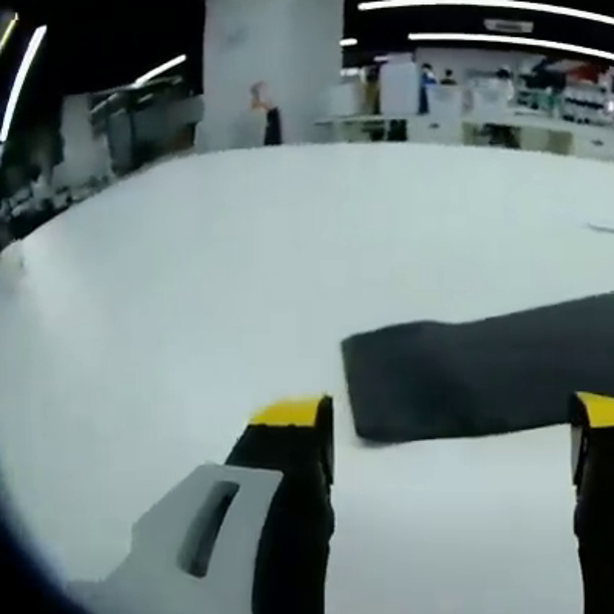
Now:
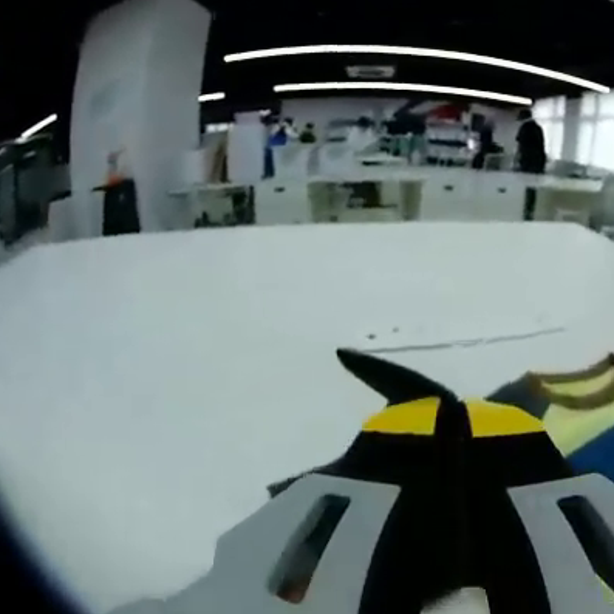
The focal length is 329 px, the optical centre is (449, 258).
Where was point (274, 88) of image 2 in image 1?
[409, 37]
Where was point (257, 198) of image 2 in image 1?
[409, 132]
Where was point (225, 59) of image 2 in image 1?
[358, 7]
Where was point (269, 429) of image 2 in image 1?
[551, 266]
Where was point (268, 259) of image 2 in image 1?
[476, 166]
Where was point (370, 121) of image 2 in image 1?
[509, 73]
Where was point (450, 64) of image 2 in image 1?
[589, 25]
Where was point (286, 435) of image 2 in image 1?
[568, 271]
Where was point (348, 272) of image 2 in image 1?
[558, 183]
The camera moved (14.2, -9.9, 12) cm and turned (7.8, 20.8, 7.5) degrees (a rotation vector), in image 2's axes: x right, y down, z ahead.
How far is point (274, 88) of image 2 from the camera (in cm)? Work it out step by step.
In image 1: (409, 37)
Lens distortion: too large to triangulate
Estimated depth ≈ 492.8 cm
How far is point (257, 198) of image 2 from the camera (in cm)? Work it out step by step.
In image 1: (409, 132)
Lens distortion: too large to triangulate
Estimated depth ≈ 188.8 cm
